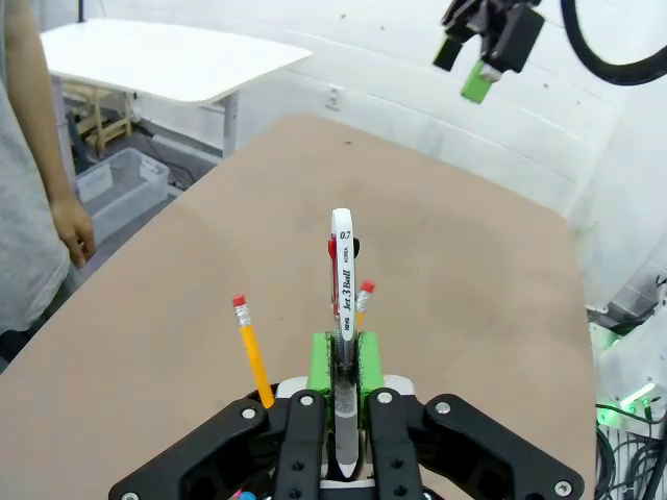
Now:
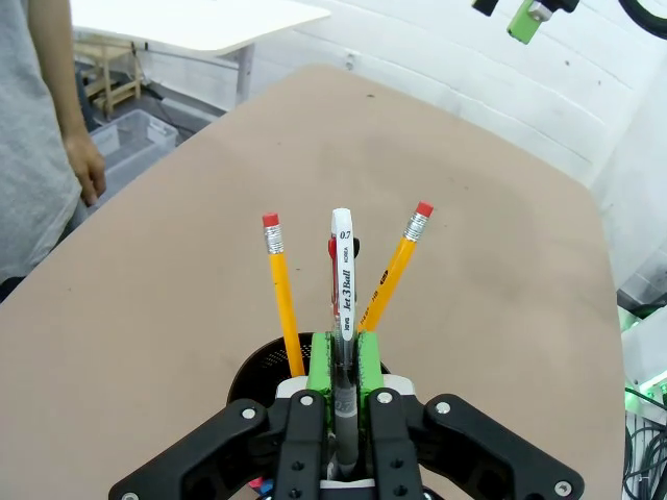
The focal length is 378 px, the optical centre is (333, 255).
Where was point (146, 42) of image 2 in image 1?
[135, 92]
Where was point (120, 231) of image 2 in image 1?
[121, 288]
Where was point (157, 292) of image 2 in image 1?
[158, 344]
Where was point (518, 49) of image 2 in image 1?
hidden
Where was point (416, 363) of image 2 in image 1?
hidden
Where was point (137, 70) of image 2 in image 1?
[126, 107]
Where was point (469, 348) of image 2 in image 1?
[437, 383]
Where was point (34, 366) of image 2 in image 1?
[53, 410]
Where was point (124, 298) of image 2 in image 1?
[129, 350]
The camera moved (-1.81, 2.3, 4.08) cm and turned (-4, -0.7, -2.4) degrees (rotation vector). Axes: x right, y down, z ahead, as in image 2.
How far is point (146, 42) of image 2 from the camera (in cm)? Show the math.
In image 1: (135, 92)
Lens distortion: too large to triangulate
Estimated depth ≈ 63.9 cm
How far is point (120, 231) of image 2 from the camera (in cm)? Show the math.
In image 1: (121, 288)
Lens distortion: too large to triangulate
Estimated depth ≈ 31.3 cm
